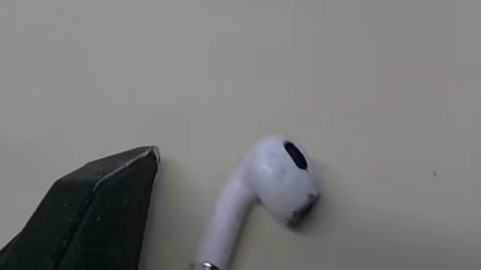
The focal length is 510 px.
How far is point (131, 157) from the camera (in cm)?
8.4
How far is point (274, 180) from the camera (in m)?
0.095
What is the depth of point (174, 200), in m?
0.098
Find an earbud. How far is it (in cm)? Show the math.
Pixel: (274, 175)
Endpoints: (192, 268), (306, 155)
Span in the image = √((306 − 192)² + (268 − 155)²) = 161 px
True span ≈ 3.0 cm
Distance from the camera = focal length × true span / span in the image = 510 × 3.0 / 161 = 9.5 cm
